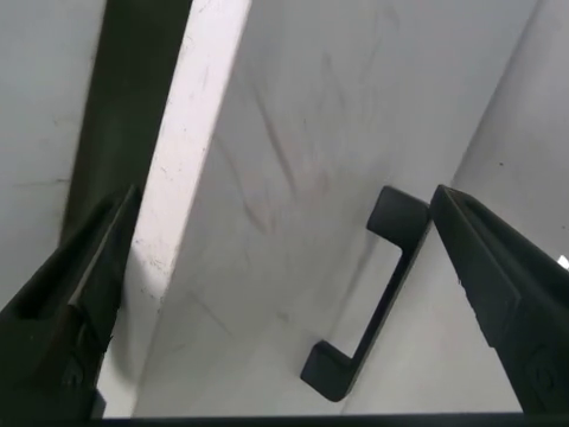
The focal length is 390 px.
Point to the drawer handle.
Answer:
[384,304]

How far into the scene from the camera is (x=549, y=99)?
1.713 feet

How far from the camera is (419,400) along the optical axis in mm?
596

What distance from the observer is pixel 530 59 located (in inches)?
21.07

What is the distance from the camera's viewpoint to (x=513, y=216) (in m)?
0.537

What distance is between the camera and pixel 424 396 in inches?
23.32

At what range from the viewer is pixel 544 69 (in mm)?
526

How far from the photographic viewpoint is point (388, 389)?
0.621 metres

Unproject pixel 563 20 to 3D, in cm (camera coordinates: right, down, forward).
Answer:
(35.7, -24.7, 51.7)

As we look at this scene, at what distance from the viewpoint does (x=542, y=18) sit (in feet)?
1.718
